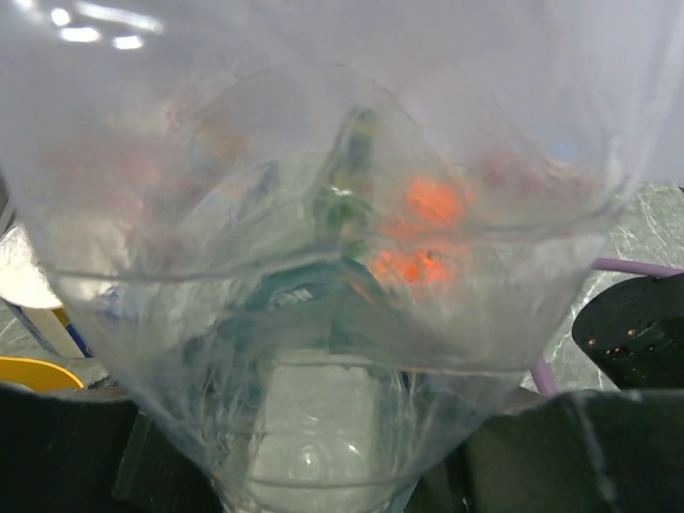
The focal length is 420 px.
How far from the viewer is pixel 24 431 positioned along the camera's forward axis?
1.53 inches

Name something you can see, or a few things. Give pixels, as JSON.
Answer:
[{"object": "translucent bottle", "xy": [331, 320]}]

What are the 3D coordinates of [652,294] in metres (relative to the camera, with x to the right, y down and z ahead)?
(0.166, 0.019, 0.221)

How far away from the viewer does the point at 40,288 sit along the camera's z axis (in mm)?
334

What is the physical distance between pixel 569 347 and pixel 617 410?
0.574m

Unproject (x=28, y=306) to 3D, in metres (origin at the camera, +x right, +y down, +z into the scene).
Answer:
(-0.246, 0.037, 0.326)

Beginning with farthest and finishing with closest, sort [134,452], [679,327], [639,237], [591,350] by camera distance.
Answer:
[639,237] → [591,350] → [679,327] → [134,452]

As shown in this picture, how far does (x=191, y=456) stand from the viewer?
74mm

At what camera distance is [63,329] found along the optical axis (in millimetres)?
358

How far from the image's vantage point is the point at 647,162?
0.766m

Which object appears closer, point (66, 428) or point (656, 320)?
point (66, 428)

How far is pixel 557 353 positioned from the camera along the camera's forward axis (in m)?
0.522

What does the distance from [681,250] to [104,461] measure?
0.884 metres

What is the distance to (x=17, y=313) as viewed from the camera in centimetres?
34.9

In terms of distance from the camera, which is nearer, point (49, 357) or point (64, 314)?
point (64, 314)

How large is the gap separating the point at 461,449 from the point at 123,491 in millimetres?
46

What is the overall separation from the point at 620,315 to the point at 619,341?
1.8 centimetres

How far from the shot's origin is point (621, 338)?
21.8cm
